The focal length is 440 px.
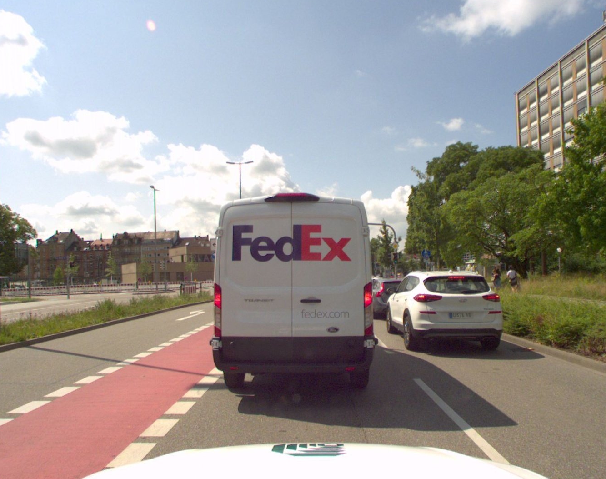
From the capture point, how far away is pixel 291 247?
5364 mm

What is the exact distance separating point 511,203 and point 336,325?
27.2 metres

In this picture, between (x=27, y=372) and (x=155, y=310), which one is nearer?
(x=27, y=372)

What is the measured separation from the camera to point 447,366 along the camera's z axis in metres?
7.45

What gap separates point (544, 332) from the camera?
9.05m

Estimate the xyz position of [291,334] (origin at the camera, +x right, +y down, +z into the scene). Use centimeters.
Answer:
(-15, 112, 515)

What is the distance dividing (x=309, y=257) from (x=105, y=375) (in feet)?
13.4

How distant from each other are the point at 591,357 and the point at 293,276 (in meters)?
5.76

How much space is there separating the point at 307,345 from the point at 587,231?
15046 millimetres

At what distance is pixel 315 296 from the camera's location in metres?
5.26

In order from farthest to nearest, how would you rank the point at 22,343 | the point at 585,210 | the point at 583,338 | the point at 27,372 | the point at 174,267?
the point at 174,267, the point at 585,210, the point at 22,343, the point at 583,338, the point at 27,372

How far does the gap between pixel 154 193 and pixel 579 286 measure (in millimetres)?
46175

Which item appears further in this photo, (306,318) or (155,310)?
(155,310)

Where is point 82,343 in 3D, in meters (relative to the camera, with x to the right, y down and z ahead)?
(-5.18, 2.43, 10.15)

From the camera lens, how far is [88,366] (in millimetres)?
7579

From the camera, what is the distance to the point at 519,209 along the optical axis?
33915 mm

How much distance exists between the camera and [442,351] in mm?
8721

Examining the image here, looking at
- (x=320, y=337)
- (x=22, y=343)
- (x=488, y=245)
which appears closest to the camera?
(x=320, y=337)

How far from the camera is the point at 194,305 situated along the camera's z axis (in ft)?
76.3

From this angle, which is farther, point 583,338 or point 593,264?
point 593,264

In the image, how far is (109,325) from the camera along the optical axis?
1391 cm

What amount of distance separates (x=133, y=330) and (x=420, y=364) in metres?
8.71

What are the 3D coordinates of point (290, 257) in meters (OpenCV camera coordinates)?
(-0.16, 0.23, 5.33)
